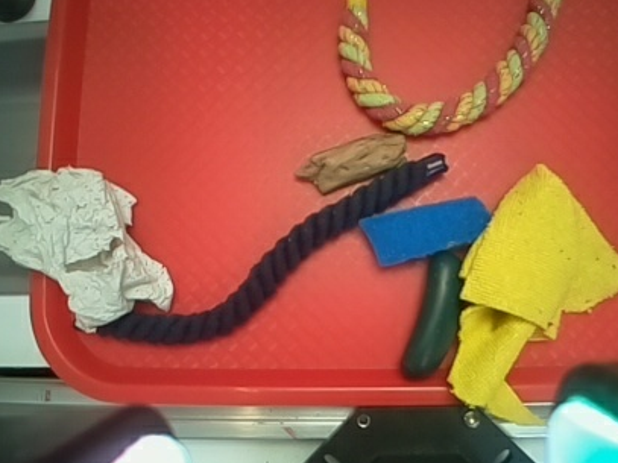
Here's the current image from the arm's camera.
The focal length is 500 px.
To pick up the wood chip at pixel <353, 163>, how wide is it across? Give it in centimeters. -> Roughly 2.3 cm.
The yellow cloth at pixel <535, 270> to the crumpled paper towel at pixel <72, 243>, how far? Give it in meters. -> Roughly 0.247 m in a straight line.
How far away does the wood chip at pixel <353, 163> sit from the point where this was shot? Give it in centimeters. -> Around 28.6 cm.
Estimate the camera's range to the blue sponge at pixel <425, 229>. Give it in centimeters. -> Close to 27.6 cm.
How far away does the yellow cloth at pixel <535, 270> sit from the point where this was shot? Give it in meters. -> It's 0.262 m away.
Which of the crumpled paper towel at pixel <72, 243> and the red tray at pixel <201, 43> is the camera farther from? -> It's the red tray.
